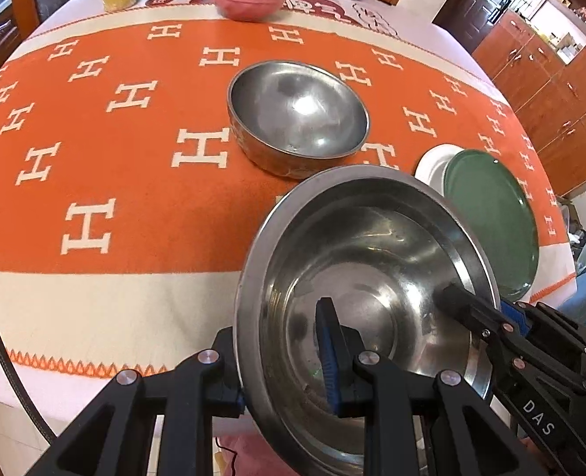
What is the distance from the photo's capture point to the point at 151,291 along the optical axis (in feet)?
0.541

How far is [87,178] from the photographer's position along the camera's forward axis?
0.577 feet

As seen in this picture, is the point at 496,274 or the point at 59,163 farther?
the point at 496,274

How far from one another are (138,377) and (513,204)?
0.379 m

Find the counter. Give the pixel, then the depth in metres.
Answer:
(67, 335), 0.135 metres

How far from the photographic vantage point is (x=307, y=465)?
67 millimetres

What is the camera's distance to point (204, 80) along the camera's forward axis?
24.2cm

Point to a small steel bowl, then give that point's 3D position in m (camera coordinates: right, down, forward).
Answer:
(296, 116), at (0.004, -0.098, 0.203)

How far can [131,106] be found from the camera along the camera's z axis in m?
0.210

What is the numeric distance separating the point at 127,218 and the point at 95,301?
0.067m

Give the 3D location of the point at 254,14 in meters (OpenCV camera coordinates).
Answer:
(-0.053, -0.322, 0.288)

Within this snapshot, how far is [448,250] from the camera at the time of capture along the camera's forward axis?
14.8cm

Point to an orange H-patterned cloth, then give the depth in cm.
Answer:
[121,186], 18.3 cm

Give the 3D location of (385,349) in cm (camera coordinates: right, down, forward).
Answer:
(5.6, 6.7, 14.7)

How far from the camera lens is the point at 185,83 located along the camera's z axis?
0.772 feet

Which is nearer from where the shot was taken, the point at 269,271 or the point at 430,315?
the point at 269,271

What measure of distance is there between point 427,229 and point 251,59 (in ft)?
0.902

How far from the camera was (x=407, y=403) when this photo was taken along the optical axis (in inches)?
2.26

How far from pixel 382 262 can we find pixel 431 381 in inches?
3.73

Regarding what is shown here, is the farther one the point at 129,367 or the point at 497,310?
the point at 129,367
